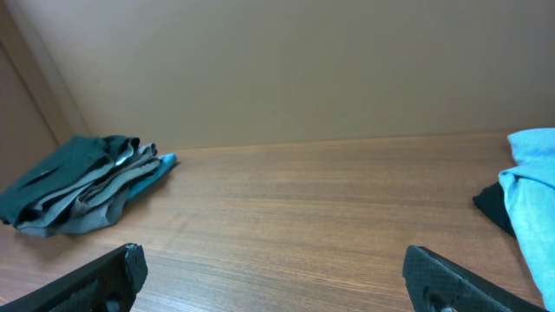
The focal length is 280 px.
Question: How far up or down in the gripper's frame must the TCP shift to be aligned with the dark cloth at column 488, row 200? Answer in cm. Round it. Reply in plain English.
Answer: Shift 12 cm down.

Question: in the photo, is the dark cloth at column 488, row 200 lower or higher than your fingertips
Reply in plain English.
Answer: The dark cloth at column 488, row 200 is higher in the photo.

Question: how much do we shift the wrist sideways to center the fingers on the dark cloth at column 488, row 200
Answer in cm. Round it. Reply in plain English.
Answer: About 26 cm right, I think.

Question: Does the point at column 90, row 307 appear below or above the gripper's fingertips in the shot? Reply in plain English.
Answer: The point at column 90, row 307 appears below the gripper's fingertips in the shot.

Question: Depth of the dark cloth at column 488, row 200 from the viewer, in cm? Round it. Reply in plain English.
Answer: Somewhere near 34 cm.

